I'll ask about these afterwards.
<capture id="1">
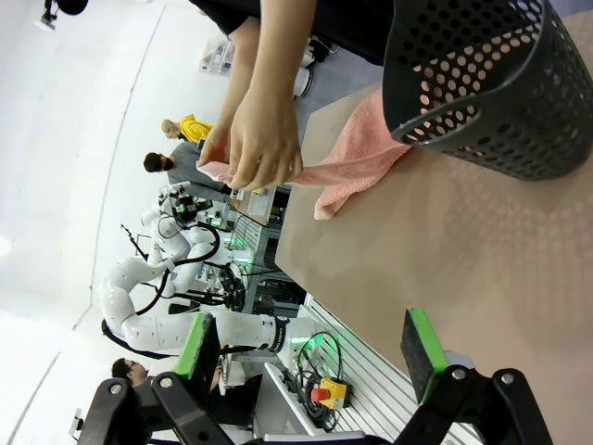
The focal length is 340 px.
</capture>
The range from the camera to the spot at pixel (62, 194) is 3.47 m.
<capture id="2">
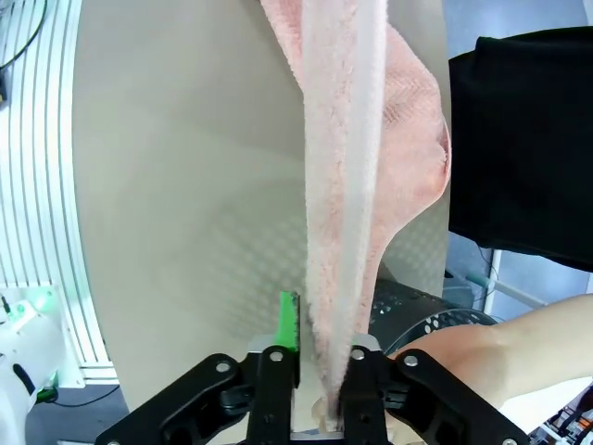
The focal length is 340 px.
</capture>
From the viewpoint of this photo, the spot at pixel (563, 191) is 0.37 m away.
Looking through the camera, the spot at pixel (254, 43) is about 0.42 m away.
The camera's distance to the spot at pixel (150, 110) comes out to 0.40 m.
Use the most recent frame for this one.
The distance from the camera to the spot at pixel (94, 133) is 0.39 m.
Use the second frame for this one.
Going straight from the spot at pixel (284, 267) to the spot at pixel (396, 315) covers 0.19 m.
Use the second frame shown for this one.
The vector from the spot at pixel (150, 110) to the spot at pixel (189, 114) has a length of 0.05 m.
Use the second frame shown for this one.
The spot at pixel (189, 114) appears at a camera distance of 0.42 m.
